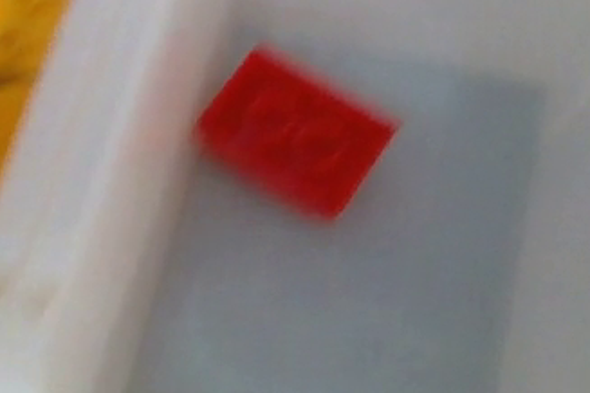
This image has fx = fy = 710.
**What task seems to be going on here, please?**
It looks as though a brick is being picked up from or placed into a container, but the photo alone doesn't show which.

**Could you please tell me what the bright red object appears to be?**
It appears to be a toy building brick, though the photo is blurry.

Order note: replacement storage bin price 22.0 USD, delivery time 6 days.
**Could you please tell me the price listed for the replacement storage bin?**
The listed price for the replacement storage bin is 22.0 USD.

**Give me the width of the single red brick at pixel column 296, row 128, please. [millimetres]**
48

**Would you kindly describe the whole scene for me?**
A blurry red block, which looks like a toy brick, lies in a pale container with a greyish base. The container's whitish side runs down the left, and a patch of yellow-orange shows at the top left corner. Nothing else is clearly visible inside.

